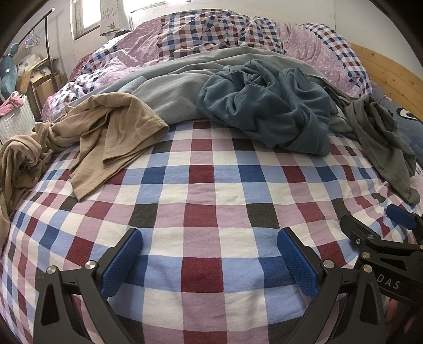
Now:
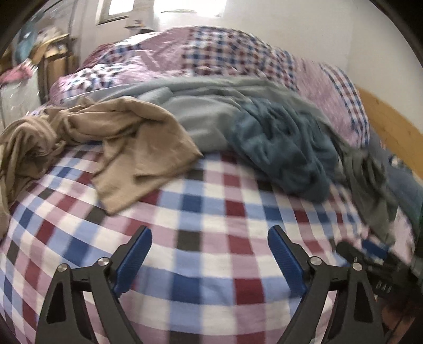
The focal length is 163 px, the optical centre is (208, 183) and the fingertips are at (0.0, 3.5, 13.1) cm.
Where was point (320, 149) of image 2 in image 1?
[306, 95]
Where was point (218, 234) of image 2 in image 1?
[176, 204]
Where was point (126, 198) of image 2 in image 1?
[94, 183]
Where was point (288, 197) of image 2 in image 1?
[275, 154]
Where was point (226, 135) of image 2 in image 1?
[195, 102]
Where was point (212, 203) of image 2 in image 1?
[175, 172]
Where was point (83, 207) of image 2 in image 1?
[61, 199]
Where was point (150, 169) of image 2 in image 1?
[117, 151]
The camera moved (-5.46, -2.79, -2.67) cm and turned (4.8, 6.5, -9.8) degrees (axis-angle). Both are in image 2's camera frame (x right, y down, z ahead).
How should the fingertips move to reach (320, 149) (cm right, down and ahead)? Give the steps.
Same point in image 1: (306, 95)
Lens distortion: noticeable, but triangulation still works here
Without the rotation = (306, 95) rotated by (-4.8, -6.5, 9.8) degrees = (290, 131)
Shift in x = 290 - 320 = -30 px
Pixels from centre = 290 - 208 = 82 px
Depth = (focal length · move right - pixels from centre · move ahead) / shift = (163 · (-5.46) - 82 · (-2.67)) / (-30) = (-889.98 - (-218.94)) / (-30) = -671.04 / (-30) = 22.4 cm
Right of the camera ≈ 19.0 cm
Down from the camera ≈ -5.7 cm
Offset = (right, down, depth) - fingertips = (19.0, -5.7, 22.4) - (0.0, 3.5, 13.1) = (19.0, -9.2, 9.3) cm
If I closed now, would that point be between the fingertips? no
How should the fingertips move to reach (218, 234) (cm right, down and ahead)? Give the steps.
Same point in image 1: (176, 204)
Lens distortion: small
Without the rotation = (176, 204) rotated by (-4.8, -6.5, 9.8) degrees = (151, 211)
Shift in x = 151 - 218 = -67 px
Pixels from centre = 151 - 208 = -57 px
Depth = (focal length · move right - pixels from centre · move ahead) / shift = (163 · (-5.46) - (-57) · (-2.67)) / (-67) = (-889.98 - 152.19) / (-67) = -1042.17 / (-67) = 15.6 cm
Right of the camera ≈ 1.1 cm
Down from the camera ≈ 5.0 cm
Offset = (right, down, depth) - fingertips = (1.1, 5.0, 15.6) - (0.0, 3.5, 13.1) = (1.1, 1.5, 2.5) cm
If I closed now, would that point be between the fingertips? no
